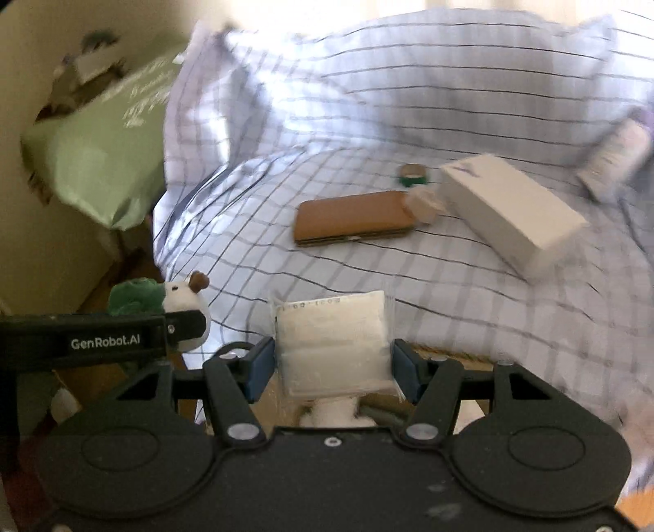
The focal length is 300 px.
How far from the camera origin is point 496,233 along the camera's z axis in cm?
29.5

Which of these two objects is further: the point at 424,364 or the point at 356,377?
the point at 356,377

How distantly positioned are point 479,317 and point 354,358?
0.17 m

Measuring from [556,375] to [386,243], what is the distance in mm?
234

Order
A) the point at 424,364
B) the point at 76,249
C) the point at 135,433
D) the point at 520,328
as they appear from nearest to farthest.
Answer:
the point at 135,433 → the point at 424,364 → the point at 520,328 → the point at 76,249

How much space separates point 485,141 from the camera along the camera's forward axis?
17.40 inches

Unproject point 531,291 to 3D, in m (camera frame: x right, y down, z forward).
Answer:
(0.194, 0.021, 0.257)

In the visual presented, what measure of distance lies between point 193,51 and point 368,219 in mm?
450

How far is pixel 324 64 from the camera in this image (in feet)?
1.53

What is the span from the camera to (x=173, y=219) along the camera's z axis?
0.44 metres

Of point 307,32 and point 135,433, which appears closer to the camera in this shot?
point 135,433

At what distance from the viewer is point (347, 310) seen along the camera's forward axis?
135mm

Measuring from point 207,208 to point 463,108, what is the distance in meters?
0.45

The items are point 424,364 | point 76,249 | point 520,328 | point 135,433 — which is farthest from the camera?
point 76,249

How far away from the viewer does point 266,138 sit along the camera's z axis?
534 millimetres

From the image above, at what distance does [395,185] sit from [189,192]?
0.31 meters

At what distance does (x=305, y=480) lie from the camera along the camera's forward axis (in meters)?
0.04

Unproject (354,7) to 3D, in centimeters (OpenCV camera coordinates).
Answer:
(3.6, -48.6, 40.9)

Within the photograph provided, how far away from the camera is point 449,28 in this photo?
0.35 metres

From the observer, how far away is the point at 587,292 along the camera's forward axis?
0.764 ft

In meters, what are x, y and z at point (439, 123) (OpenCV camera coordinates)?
(0.181, -0.255, 0.466)

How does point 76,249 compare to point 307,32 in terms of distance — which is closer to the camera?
point 307,32

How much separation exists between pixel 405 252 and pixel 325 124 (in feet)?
1.09
